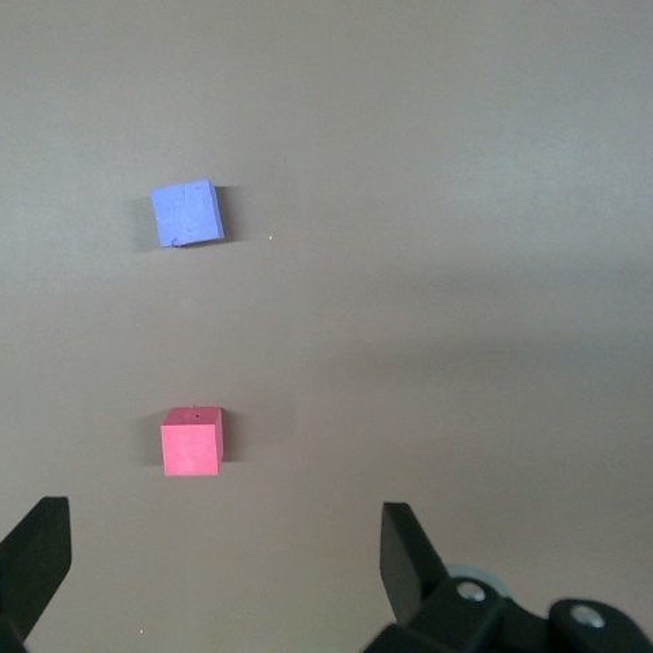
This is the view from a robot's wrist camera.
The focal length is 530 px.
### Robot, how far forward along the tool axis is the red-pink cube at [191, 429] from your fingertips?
40.2 cm

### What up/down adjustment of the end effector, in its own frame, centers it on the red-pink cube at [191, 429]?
7.8 cm down

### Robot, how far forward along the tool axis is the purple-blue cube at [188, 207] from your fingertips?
38.4 cm

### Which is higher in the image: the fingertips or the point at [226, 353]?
the point at [226, 353]

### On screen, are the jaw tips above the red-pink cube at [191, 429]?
no

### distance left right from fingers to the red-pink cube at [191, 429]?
6.5 cm left

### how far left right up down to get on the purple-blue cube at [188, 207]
6.3 cm left; 15.5 cm up

